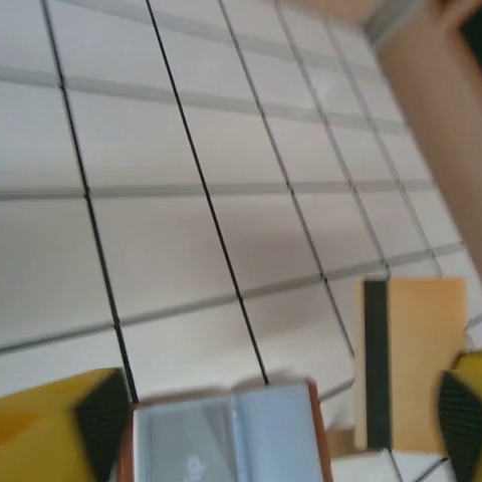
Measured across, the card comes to 1.8 in.
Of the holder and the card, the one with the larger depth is the holder.
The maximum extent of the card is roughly 3.3 in.
